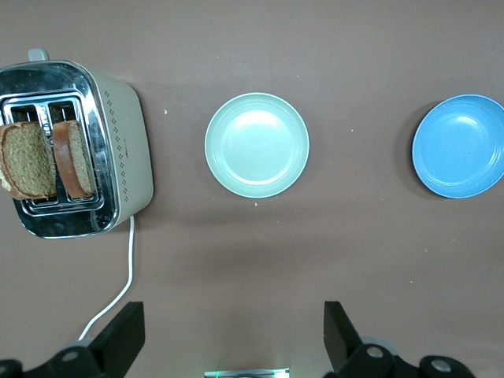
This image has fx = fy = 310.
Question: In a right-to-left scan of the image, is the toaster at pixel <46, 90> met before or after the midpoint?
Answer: After.

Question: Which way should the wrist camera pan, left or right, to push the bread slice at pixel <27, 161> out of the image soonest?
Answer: Right.

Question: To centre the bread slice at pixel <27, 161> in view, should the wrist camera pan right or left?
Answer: Left.

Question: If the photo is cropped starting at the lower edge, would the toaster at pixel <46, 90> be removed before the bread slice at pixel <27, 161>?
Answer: No.

